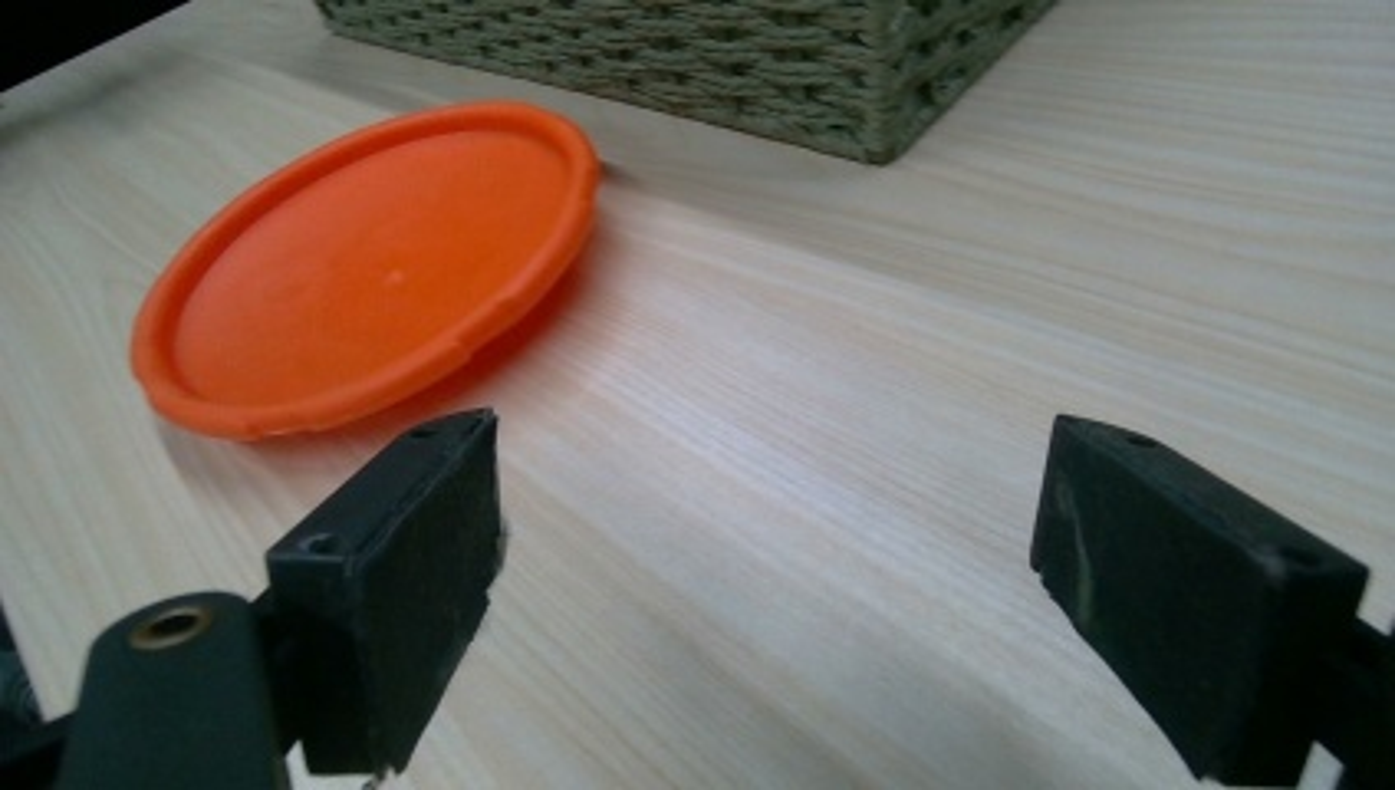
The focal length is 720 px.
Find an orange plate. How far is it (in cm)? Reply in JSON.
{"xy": [393, 248], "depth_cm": 24.0}
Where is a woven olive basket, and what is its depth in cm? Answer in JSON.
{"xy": [830, 74], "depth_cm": 21.0}
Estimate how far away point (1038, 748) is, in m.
0.113
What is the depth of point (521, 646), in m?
0.144
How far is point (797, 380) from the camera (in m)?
0.173
